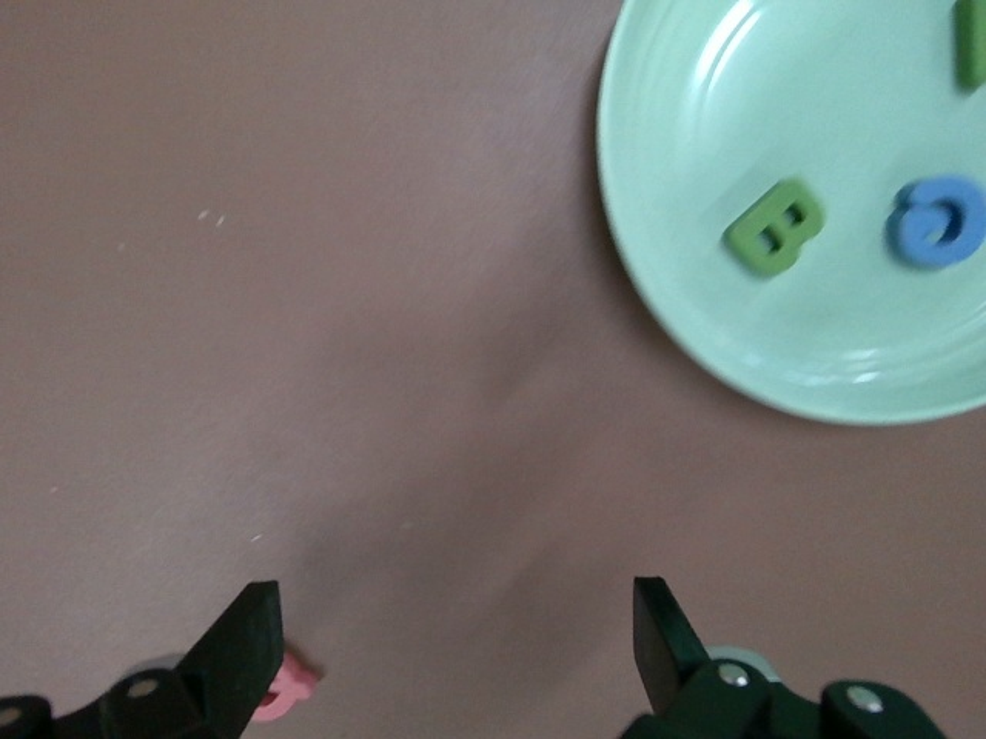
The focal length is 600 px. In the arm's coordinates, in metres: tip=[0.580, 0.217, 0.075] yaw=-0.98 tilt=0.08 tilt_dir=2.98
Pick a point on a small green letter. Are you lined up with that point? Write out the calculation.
Small green letter: at (768, 237)
Where the gripper would land: (478, 484)
Offset right in the picture ≈ 0.108 m
Offset up in the picture ≈ 0.096 m
Picture right, in the arm's axes = (cos(yaw), sin(yaw)) = (cos(-0.98), sin(-0.98)) = (0.557, -0.830)
Picture up, in the arm's axes = (-sin(yaw), cos(yaw)) = (0.830, 0.557)
Move = offset right × picture right + offset up × picture up = 0.108 × (0.557, -0.830) + 0.096 × (0.830, 0.557) = (0.140, -0.036) m
Goal = tip + move = (0.580, 0.217) + (0.140, -0.036) = (0.720, 0.181) m
Distance to move = √(0.140² + (-0.036)²) = 0.145 m
Lined up (within 0.02 m)? 0.145 ≥ 0.02, so no
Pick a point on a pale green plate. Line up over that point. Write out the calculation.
Pale green plate: at (734, 96)
Where the gripper would land: (478, 484)
Offset right in the picture ≈ 0.094 m
Offset up in the picture ≈ 0.145 m
Picture right, in the arm's axes = (cos(yaw), sin(yaw)) = (cos(-0.98), sin(-0.98)) = (0.557, -0.830)
Picture up, in the arm's axes = (-sin(yaw), cos(yaw)) = (0.830, 0.557)
Move = offset right × picture right + offset up × picture up = 0.094 × (0.557, -0.830) + 0.145 × (0.830, 0.557) = (0.173, 0.003) m
Goal = tip + move = (0.580, 0.217) + (0.173, 0.003) = (0.753, 0.220) m
Distance to move = √(0.173² + 0.003²) = 0.173 m
Lined up to begin with (within 0.02 m)? 0.173 ≥ 0.02, so no
